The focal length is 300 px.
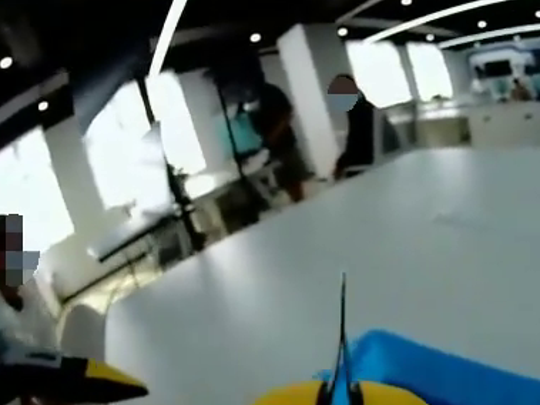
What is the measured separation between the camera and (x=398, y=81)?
4572mm

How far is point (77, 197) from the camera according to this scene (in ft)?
11.279

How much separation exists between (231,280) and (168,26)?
290.5cm

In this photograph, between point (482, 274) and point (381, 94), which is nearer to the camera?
point (482, 274)

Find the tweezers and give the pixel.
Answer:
(341, 355)

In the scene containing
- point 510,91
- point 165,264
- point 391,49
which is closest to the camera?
point 165,264

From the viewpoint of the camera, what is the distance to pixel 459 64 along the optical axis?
437.5cm

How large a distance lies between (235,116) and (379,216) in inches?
61.94

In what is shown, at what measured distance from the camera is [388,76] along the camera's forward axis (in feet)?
14.758

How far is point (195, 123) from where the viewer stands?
3.993 meters

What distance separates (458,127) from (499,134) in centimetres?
52.9

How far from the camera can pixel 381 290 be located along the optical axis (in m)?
0.333

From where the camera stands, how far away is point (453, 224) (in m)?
0.417

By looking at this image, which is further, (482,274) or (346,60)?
(346,60)

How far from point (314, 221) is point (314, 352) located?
1.357ft

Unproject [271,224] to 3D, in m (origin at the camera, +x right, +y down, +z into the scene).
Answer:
(0.003, 0.056, 0.767)

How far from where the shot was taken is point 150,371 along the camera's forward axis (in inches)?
13.06

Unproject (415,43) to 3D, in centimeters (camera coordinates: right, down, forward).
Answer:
(244.9, -301.1, 453.2)
